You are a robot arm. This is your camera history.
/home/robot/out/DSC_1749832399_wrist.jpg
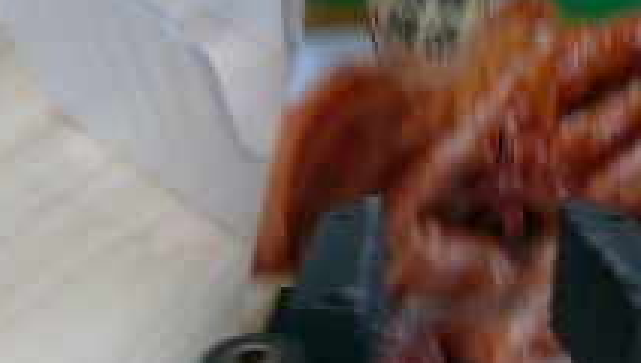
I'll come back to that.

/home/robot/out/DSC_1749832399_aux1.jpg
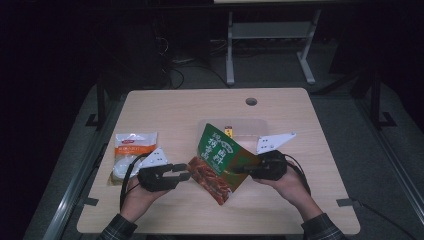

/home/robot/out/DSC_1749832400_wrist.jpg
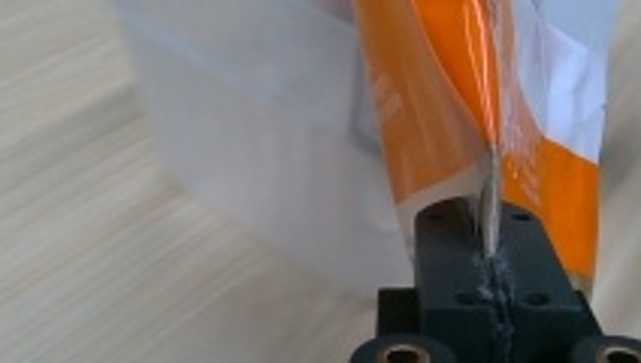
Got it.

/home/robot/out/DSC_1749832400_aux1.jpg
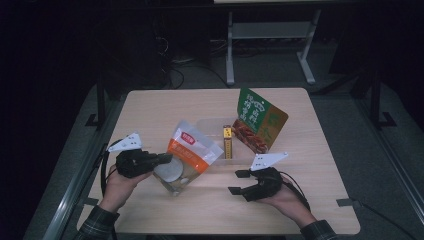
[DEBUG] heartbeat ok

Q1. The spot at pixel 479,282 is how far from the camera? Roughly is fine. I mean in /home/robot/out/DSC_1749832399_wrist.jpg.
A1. The distance between the lens and the spot at pixel 479,282 is 0.16 metres.

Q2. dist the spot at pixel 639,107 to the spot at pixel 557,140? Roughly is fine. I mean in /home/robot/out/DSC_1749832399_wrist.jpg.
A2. The straight-line distance between the spot at pixel 639,107 and the spot at pixel 557,140 is 0.02 metres.

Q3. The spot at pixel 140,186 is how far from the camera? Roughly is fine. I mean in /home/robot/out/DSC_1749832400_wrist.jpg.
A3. The spot at pixel 140,186 lies at roughly 0.31 metres from the camera.

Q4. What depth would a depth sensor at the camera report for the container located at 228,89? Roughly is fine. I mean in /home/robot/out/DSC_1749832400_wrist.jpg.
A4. From the lens, the container located at 228,89 is about 0.23 metres away.

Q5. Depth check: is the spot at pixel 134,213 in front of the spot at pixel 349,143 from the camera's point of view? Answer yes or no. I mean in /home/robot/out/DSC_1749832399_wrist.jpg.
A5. no

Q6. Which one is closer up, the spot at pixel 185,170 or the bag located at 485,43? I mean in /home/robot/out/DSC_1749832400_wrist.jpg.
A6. Between the spot at pixel 185,170 and the bag located at 485,43, the lens is nearest to the bag located at 485,43.

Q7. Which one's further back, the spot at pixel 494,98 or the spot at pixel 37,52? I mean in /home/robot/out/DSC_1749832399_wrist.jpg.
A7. When the spot at pixel 494,98 and the spot at pixel 37,52 are compared by camera distance, the farther is the spot at pixel 37,52.

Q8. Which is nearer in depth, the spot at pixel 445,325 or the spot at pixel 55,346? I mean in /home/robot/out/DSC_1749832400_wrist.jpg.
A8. Checking the spot at pixel 445,325 against the spot at pixel 55,346, the one with less depth is the spot at pixel 445,325.

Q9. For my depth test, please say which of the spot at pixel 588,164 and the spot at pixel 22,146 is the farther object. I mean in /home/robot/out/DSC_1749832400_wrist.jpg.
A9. Between the spot at pixel 22,146 and the spot at pixel 588,164, the one that lies farther from the camera is the spot at pixel 22,146.

